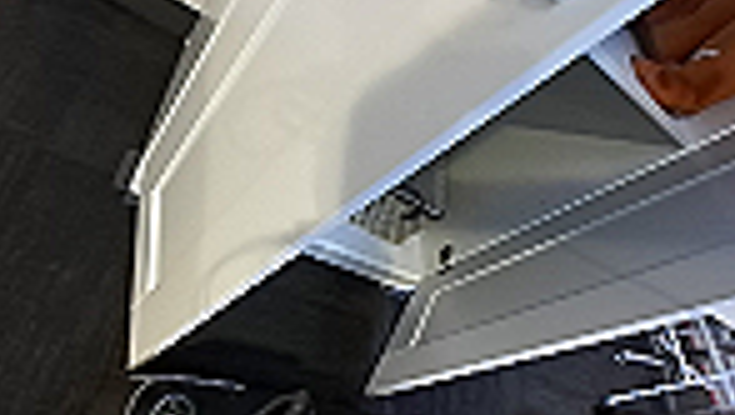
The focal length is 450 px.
| closest between the spot at pixel (87, 117) and the spot at pixel (542, 392) | The spot at pixel (87, 117) |
| dist the spot at pixel (672, 152) to the spot at pixel (87, 117) | 118.4 cm |
| the spot at pixel (672, 152) vs the spot at pixel (542, 212) farther | The spot at pixel (542, 212) |
| point-to-point distance the spot at pixel (542, 212)–the spot at pixel (662, 177) | 25.6 cm |
| distance camera to the spot at pixel (172, 37) | 124.1 cm |
